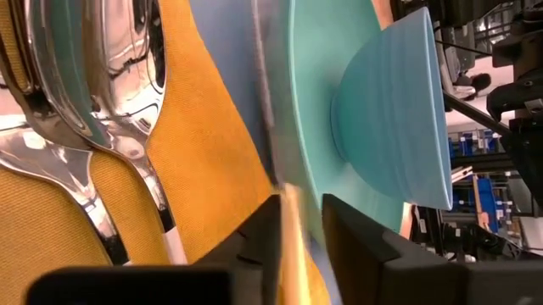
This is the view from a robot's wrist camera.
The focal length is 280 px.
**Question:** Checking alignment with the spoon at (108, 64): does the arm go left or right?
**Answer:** left

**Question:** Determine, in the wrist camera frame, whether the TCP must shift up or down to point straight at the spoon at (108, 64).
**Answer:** up

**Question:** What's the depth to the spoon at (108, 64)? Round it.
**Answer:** ~3 inches

